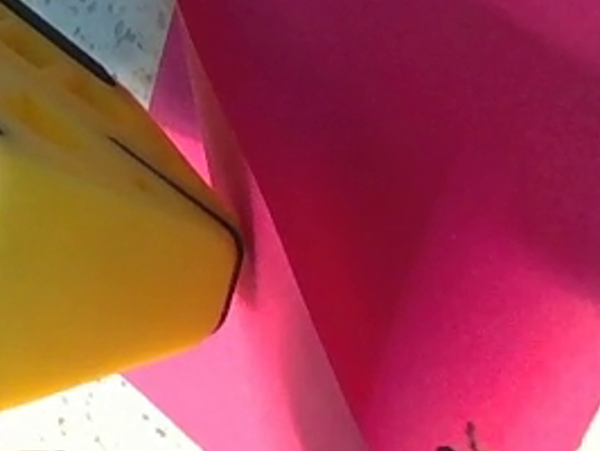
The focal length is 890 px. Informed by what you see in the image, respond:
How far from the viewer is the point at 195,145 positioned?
163 mm

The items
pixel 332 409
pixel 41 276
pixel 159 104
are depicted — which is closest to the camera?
pixel 41 276

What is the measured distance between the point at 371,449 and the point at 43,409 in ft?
0.309

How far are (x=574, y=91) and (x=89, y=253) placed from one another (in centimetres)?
6.7

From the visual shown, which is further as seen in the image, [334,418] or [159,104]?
[159,104]

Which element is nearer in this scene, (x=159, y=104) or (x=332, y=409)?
(x=332, y=409)

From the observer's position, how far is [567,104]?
120 mm

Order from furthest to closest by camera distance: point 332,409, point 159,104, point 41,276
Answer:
point 159,104, point 332,409, point 41,276

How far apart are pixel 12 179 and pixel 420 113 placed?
0.068m

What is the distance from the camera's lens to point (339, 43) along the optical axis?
0.459ft

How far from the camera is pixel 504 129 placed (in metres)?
0.126

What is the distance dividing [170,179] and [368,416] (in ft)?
0.198

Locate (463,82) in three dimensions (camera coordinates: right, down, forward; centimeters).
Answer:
(2.3, -2.1, 12.8)

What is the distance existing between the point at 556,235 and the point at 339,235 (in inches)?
1.44

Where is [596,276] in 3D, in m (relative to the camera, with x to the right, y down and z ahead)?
(0.040, 0.007, 0.122)

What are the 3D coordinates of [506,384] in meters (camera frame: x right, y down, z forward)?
(0.030, 0.023, 0.133)

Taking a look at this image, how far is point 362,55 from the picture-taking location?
138mm

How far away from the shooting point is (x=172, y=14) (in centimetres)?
16.1

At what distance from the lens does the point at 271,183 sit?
0.503ft

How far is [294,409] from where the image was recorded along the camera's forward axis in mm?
145

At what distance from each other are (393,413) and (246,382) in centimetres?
3.0

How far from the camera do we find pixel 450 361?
0.139 metres

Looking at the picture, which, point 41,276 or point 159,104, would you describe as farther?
point 159,104
